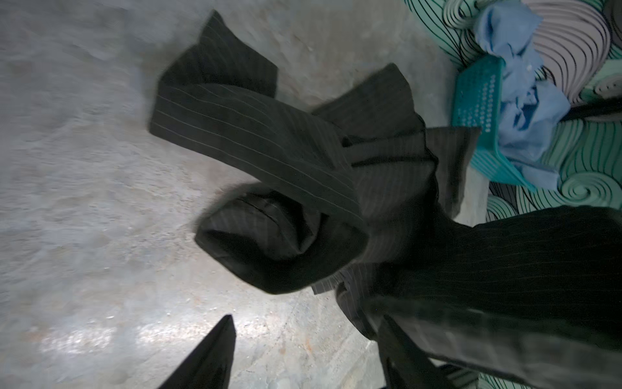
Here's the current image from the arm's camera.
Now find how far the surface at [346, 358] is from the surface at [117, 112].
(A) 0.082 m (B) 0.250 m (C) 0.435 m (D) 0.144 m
C
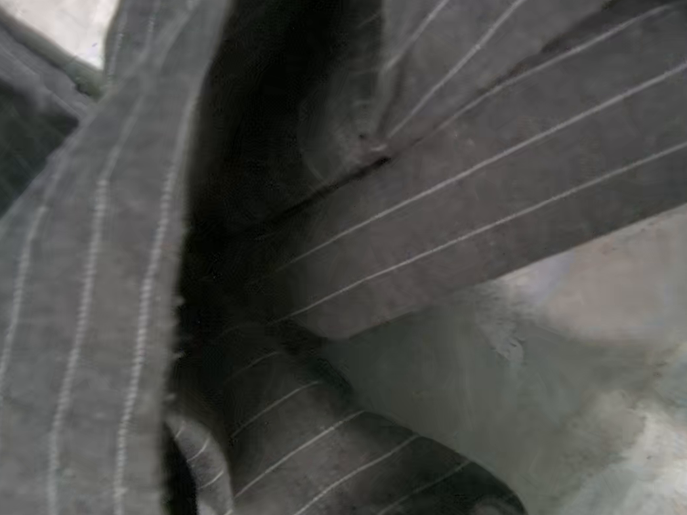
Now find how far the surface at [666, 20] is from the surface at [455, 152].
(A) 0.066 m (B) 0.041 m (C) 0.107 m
B
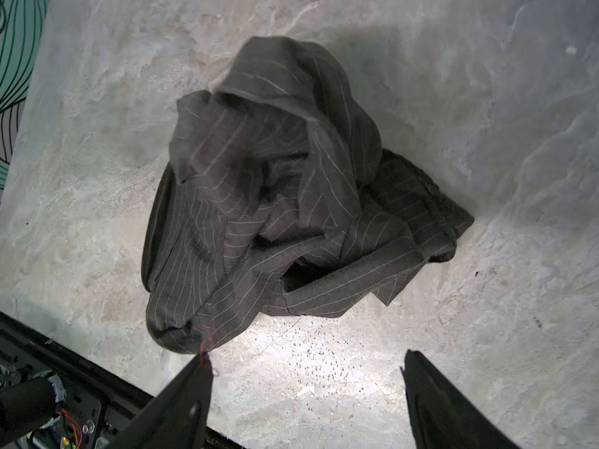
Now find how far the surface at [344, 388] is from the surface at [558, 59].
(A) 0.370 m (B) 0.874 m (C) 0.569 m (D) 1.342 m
A
